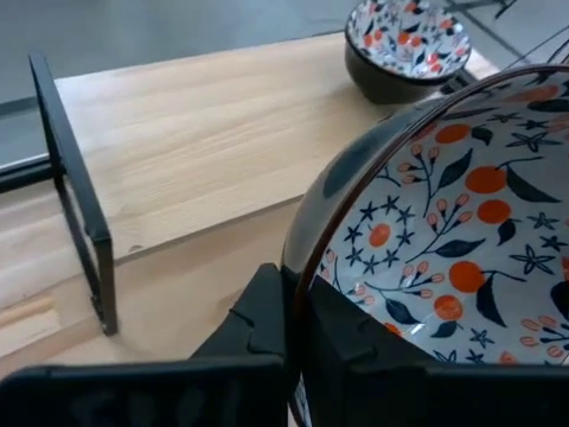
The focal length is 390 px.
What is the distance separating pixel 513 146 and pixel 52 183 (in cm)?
46.8

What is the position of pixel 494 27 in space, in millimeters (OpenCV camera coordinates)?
(1550, -1373, 2941)

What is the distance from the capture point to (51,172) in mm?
440

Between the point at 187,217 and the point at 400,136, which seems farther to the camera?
the point at 187,217

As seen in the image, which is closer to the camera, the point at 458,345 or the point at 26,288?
the point at 458,345

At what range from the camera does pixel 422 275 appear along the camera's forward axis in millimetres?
161

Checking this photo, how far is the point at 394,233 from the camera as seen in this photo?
0.500ft

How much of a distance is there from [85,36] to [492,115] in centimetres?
224.3

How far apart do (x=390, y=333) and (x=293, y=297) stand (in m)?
0.024

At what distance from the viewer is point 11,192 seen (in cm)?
42.3

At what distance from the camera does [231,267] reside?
17.25 inches

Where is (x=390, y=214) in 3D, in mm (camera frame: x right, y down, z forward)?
(40, 0, 149)

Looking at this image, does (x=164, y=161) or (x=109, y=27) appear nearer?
(x=164, y=161)

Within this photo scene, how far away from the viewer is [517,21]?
10.036 feet

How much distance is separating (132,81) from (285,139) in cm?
15.6

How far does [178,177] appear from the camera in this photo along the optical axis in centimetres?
30.9

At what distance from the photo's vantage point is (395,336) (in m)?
0.069

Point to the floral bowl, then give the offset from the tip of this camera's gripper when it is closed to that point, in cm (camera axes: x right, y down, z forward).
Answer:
(474, 225), offset (7.3, -1.5, 4.8)
